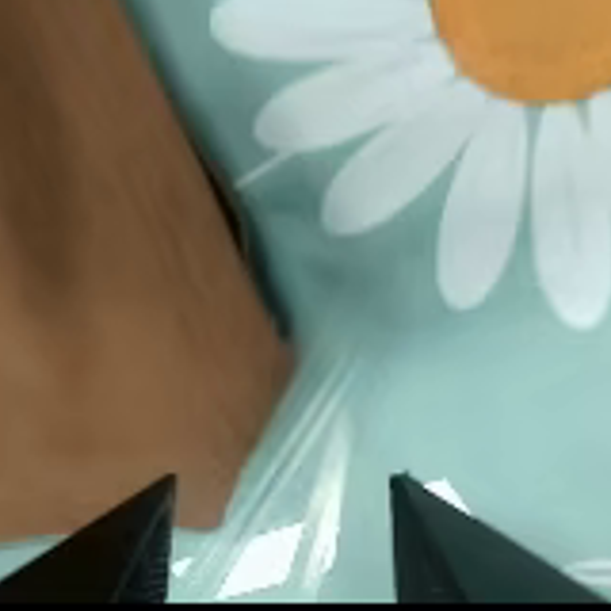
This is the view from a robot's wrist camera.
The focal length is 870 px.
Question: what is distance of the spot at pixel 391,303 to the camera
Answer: 19.9 cm

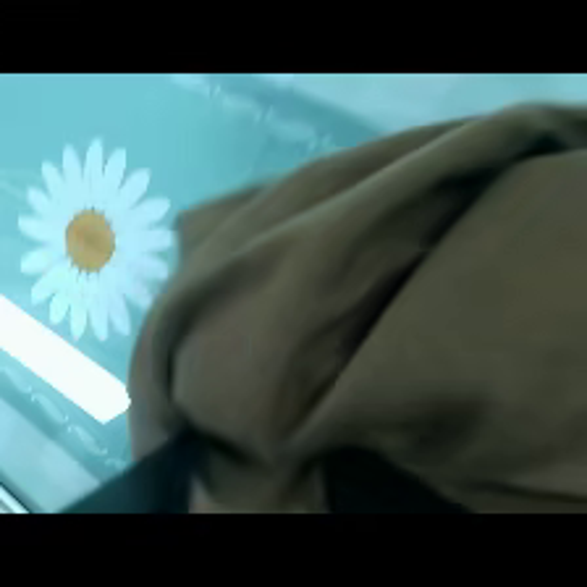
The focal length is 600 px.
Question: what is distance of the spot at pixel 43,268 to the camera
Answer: 40.1 cm

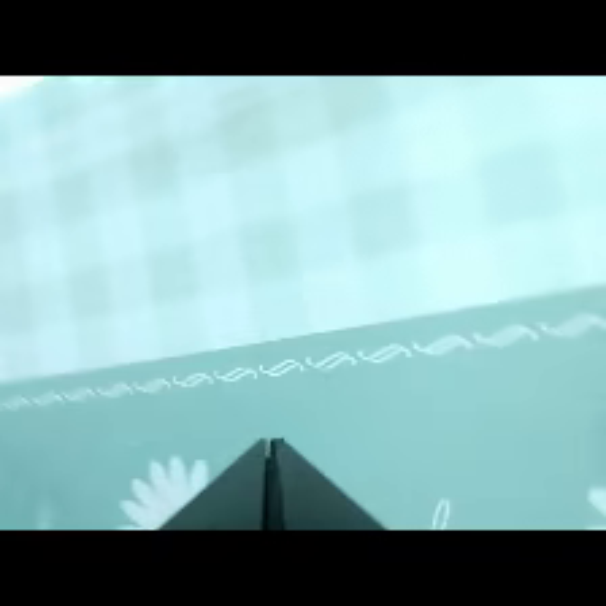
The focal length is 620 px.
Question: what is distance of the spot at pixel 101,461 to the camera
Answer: 49.3 cm

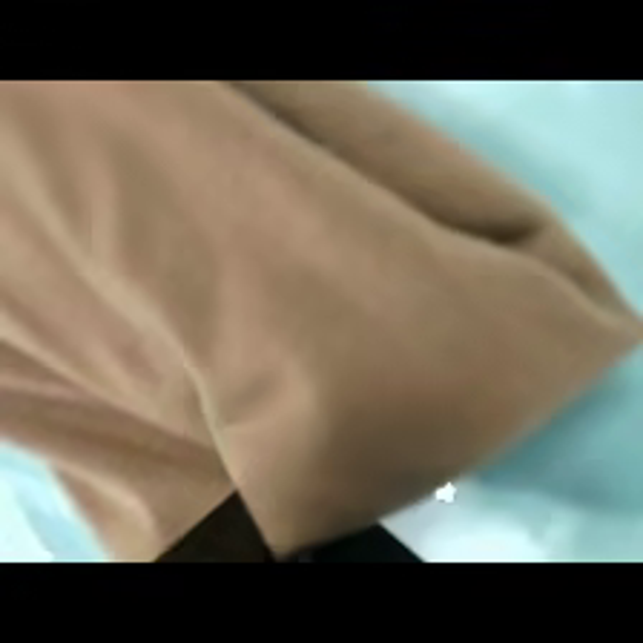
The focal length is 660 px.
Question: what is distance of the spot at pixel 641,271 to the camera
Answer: 11.4 cm

